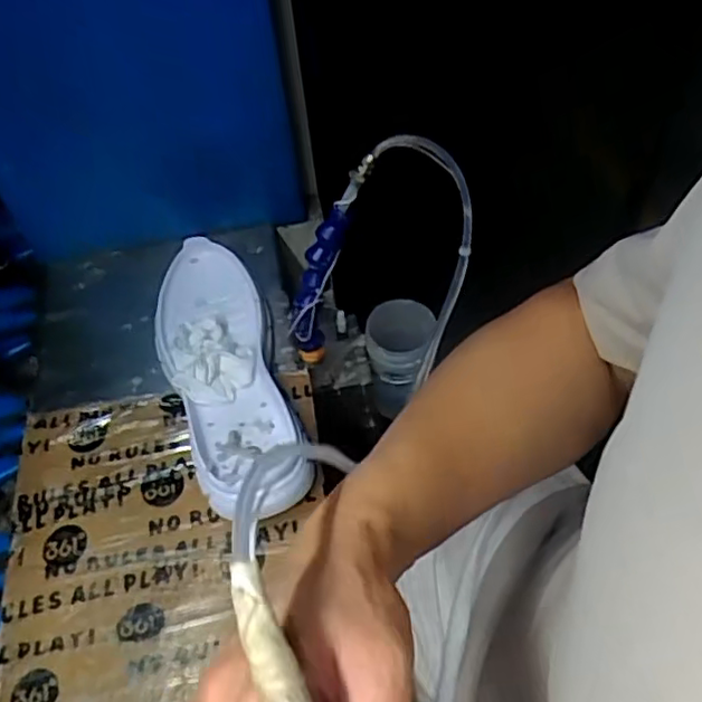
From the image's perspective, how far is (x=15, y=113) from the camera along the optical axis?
59.5cm

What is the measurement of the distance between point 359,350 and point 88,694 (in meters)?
0.378

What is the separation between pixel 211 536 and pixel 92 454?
0.130 m

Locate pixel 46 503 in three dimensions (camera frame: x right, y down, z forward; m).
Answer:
(-0.246, 0.123, 0.571)

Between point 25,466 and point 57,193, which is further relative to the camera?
point 57,193

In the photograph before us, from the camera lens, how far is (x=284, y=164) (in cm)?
69.4

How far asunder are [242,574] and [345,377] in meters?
0.478

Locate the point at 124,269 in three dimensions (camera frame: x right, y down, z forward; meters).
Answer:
(-0.227, -0.081, 0.709)

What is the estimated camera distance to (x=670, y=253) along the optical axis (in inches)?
10.64

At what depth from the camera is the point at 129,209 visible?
2.285ft

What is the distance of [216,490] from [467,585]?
0.203 metres

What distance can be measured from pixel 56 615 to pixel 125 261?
1.136 ft

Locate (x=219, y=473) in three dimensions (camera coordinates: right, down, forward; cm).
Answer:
(-9.9, 9.3, 53.5)

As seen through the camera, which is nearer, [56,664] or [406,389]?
[56,664]

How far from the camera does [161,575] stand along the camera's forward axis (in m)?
0.526

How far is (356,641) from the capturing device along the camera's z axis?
0.771 feet

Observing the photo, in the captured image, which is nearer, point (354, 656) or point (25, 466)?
point (354, 656)

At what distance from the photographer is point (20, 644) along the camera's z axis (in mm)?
502

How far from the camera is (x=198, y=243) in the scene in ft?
2.225

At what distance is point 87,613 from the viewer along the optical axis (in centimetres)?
51.3

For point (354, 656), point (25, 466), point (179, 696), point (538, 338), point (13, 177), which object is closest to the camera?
point (354, 656)

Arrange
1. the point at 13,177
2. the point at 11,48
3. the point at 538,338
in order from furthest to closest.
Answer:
the point at 13,177 → the point at 11,48 → the point at 538,338

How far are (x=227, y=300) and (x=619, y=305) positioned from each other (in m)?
0.412
